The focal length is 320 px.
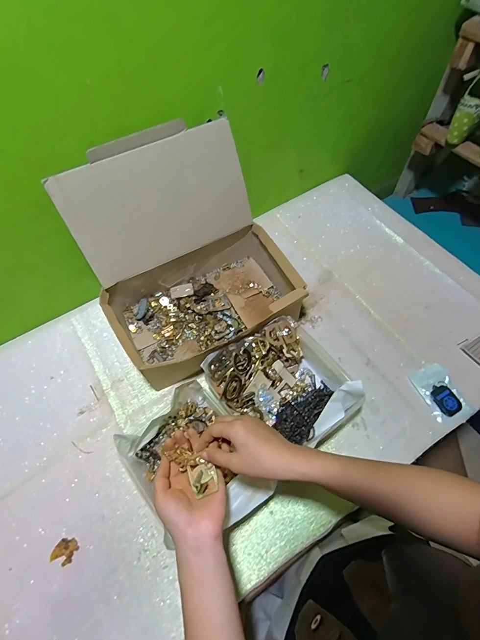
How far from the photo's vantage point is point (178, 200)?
58.1 centimetres

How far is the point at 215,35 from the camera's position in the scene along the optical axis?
46.0 centimetres

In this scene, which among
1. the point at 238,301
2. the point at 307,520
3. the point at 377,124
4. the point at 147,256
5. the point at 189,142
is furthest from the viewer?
the point at 377,124

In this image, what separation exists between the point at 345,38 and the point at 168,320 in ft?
2.001

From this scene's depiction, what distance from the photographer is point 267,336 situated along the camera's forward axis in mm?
538

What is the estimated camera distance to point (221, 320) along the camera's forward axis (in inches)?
24.84

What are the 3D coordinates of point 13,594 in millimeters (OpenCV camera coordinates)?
(-319, 386, 449)

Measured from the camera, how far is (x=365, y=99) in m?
0.745

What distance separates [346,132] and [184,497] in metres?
0.842

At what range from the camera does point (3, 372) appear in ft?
2.018

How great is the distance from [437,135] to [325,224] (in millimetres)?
332

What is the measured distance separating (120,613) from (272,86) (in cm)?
87.4

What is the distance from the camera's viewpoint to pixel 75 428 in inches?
22.07

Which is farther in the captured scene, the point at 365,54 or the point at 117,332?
the point at 365,54

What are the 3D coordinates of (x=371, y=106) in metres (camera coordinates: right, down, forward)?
(0.314, -0.510, 0.759)

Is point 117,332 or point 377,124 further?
point 377,124

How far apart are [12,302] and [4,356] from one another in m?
0.116

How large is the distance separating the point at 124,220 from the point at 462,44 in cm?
75.8

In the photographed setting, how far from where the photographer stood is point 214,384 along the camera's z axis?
1.725 ft

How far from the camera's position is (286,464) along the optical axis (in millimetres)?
348

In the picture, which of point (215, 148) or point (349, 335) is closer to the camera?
point (215, 148)

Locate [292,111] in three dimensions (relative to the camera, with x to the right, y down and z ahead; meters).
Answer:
(0.106, -0.421, 0.645)

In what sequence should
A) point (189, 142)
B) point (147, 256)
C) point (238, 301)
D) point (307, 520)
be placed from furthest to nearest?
point (238, 301), point (147, 256), point (189, 142), point (307, 520)
